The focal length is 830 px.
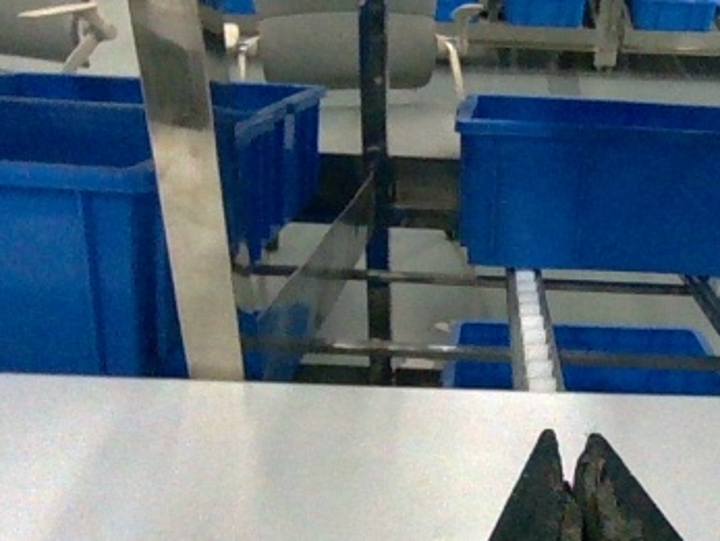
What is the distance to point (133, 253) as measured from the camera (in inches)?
24.47

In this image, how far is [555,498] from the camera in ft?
0.27

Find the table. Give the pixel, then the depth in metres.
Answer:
[127, 515], 0.469 metres

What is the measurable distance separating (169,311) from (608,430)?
34.5cm

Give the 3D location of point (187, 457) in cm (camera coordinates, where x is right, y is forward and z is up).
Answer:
(-9.7, 50.4, -10.8)

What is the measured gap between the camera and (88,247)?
61.8 centimetres

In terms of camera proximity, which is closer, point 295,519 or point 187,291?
point 295,519

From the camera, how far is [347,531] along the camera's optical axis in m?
0.45

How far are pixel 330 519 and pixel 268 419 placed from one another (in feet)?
0.30

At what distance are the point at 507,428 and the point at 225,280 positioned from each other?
19.5 cm

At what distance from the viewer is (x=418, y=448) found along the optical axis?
0.50 metres

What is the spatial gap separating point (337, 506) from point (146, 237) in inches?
10.40

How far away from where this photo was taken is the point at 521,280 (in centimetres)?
90.4

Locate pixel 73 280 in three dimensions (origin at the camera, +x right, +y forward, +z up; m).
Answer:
(-0.199, 0.631, -0.007)

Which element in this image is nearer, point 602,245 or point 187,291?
point 187,291

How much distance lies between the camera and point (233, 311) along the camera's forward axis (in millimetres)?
540

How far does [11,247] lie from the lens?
0.63 m

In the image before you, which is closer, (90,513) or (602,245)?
(90,513)
